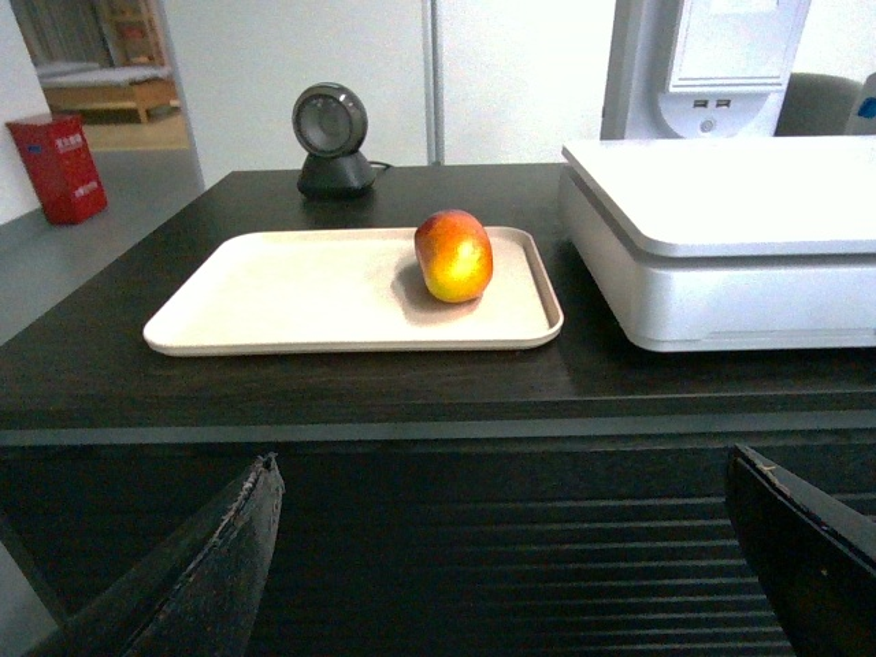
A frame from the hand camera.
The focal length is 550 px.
The camera is separated from the beige tray at (274,294) by 0.465 meters.
The lateral shift required before the jaws line up with the beige tray at (274,294) is 0.157 meters left.
